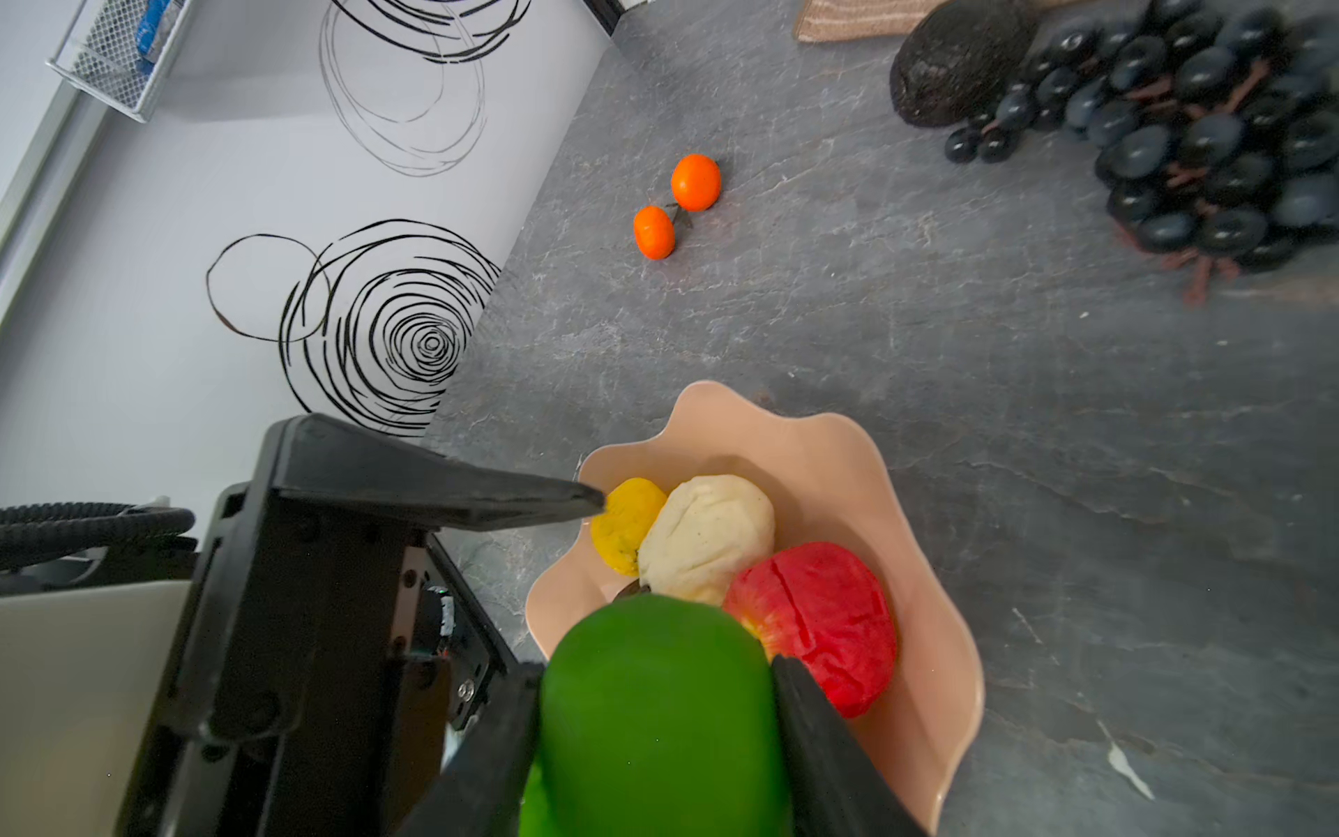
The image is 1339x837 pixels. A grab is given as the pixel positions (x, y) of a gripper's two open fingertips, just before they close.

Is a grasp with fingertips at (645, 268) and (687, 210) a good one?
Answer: No

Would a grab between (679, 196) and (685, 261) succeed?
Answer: No

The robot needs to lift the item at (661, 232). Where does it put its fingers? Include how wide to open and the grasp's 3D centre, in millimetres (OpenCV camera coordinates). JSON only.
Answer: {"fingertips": [[639, 259], [688, 226]], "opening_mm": 58, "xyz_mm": [8, -150, 438]}

